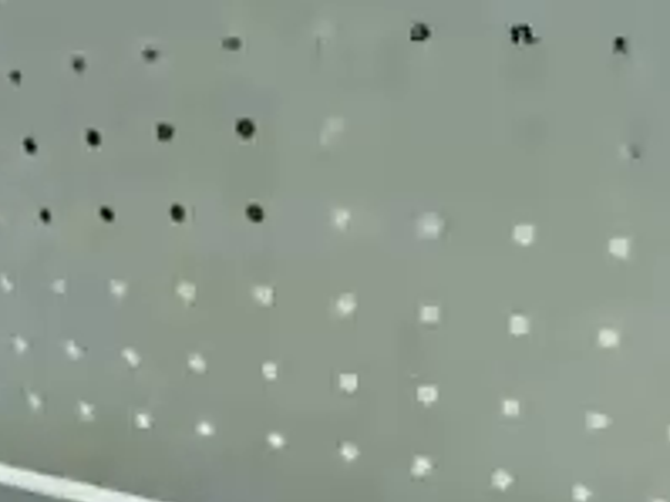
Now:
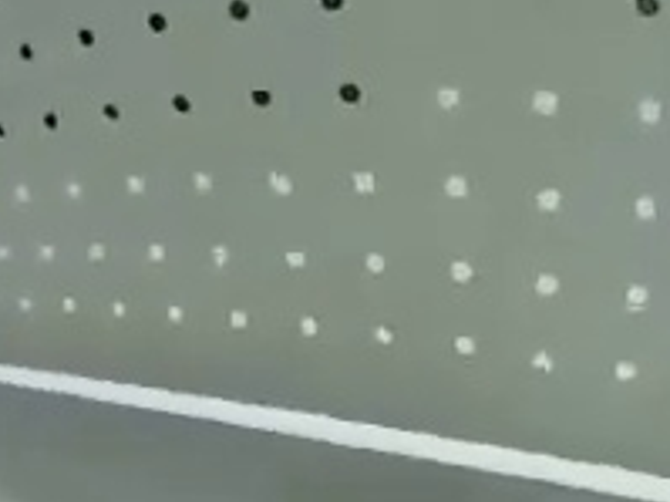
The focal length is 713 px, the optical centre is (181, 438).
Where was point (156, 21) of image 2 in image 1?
[93, 134]
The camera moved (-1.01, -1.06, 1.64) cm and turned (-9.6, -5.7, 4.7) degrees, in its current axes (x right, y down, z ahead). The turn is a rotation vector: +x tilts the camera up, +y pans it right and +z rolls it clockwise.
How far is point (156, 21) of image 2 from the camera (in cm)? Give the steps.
In image 1: (93, 134)
Lens distortion: too large to triangulate
Estimated depth ≈ 17.5 cm
